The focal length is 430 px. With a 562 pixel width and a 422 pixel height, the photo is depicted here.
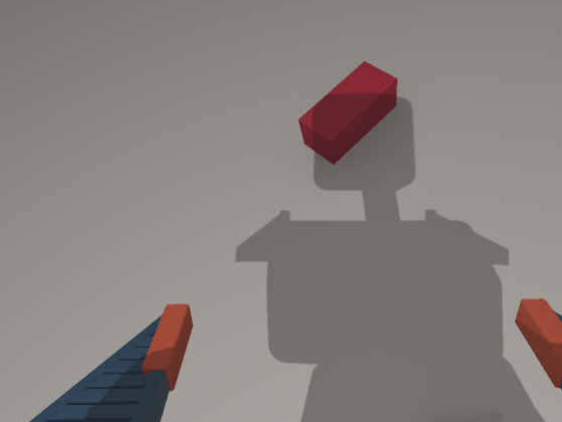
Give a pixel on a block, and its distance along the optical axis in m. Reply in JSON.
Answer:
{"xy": [348, 112], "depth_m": 0.304}

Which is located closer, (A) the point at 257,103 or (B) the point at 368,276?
(B) the point at 368,276

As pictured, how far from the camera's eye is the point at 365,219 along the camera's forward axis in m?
0.30

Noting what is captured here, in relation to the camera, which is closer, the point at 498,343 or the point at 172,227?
the point at 498,343

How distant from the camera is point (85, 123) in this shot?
402 millimetres

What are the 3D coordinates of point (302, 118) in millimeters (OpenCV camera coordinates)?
(16, -67, 310)

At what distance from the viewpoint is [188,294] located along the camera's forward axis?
11.68 inches

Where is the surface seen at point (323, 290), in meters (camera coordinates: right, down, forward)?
(0.028, 0.051, 0.278)

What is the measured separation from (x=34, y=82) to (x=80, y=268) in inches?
9.39

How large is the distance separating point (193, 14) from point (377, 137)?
255 millimetres

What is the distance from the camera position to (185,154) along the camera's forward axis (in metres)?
0.36

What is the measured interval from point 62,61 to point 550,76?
459 millimetres

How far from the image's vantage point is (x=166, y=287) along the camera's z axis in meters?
0.30

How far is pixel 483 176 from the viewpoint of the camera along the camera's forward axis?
29.4cm

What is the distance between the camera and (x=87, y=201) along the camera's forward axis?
355mm

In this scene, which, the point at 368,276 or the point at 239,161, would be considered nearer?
the point at 368,276

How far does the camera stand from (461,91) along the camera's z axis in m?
0.33

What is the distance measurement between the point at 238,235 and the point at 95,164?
0.15 m
